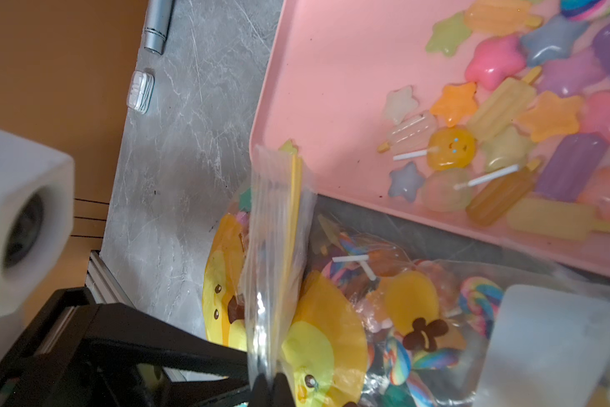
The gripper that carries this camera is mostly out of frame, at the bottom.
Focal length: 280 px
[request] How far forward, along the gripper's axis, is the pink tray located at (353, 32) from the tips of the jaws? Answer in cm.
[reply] Around 18.1 centimetres forward.
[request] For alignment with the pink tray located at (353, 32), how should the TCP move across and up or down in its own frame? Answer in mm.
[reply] Go 58 millimetres to the right and 116 millimetres up.
